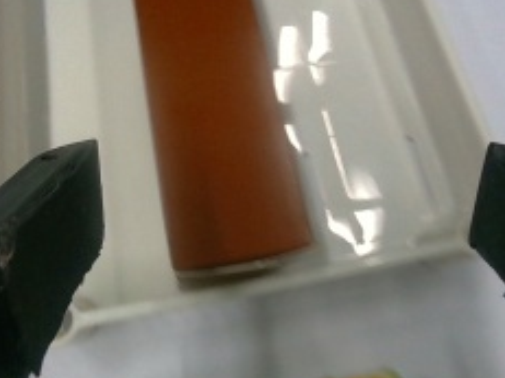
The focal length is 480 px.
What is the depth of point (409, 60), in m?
0.245
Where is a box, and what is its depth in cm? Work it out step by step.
Position in the image: (215, 81)
Endpoints: (146, 87), (269, 65)
Size in pixels = √((269 − 146)² + (87 − 65)²) = 125 px
Actual size ≈ 4.7 cm
Distance = focal length × actual size / size in pixels = 480 × 4.7 / 125 = 18.0 cm
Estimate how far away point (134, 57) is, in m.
0.241
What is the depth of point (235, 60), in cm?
18.2
